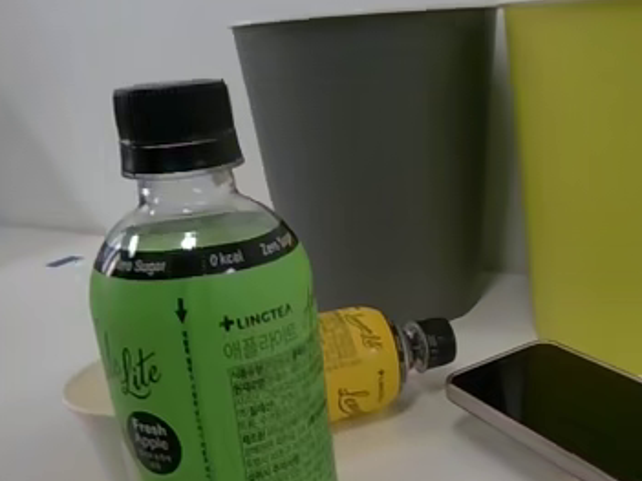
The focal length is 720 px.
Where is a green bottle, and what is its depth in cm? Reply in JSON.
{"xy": [233, 467], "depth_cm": 19.9}
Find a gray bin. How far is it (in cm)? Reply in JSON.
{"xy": [368, 156], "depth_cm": 49.1}
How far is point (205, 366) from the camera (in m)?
0.19
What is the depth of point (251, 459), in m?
0.20
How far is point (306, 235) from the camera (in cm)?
53.7
